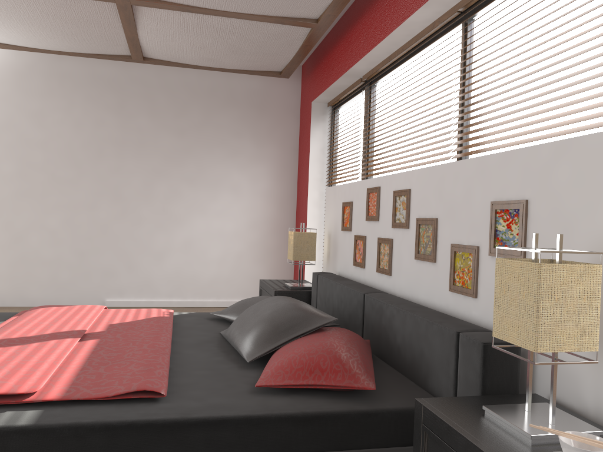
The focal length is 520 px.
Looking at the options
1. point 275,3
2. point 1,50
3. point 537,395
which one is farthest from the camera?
point 1,50

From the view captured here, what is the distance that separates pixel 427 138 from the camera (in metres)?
3.09

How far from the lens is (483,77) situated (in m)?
2.63

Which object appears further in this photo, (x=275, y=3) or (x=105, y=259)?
(x=105, y=259)

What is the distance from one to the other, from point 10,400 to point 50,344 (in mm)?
612

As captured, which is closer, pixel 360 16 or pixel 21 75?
pixel 360 16

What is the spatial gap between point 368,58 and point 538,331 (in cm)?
287

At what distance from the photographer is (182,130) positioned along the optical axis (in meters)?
5.33

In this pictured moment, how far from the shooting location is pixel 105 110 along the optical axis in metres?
5.16

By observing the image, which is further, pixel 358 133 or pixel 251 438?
pixel 358 133

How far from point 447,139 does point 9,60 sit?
4297 millimetres

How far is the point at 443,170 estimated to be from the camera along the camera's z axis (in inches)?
90.6

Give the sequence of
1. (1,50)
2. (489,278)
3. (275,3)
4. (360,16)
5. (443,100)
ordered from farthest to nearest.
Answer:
(1,50), (360,16), (275,3), (443,100), (489,278)

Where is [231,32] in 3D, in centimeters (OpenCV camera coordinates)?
(-53, -147, 397)

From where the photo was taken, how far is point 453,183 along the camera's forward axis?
86.9 inches

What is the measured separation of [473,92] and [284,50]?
211cm

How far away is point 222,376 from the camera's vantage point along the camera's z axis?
6.62ft

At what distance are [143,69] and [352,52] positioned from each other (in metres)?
2.37

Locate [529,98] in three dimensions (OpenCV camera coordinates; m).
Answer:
(0.95, -0.53, 2.18)

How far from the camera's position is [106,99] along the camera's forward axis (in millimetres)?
5159

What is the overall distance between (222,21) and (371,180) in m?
1.70

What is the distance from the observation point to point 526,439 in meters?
1.24

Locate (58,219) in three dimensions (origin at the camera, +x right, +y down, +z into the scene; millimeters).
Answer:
(-2367, -66, 5077)
